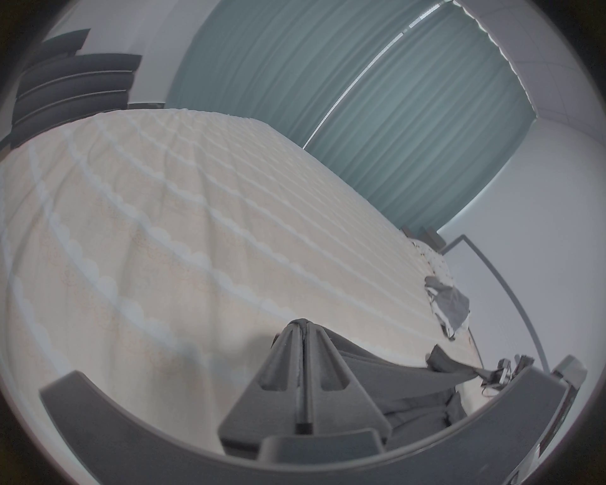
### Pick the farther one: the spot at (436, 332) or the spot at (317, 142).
The spot at (317, 142).

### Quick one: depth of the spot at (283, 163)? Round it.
Somewhere near 22 inches.

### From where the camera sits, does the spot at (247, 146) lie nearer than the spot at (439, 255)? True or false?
True.

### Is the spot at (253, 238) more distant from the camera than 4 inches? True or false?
True.

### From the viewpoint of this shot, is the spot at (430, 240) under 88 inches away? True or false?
True.

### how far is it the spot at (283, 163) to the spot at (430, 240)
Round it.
That's roughly 64 inches.

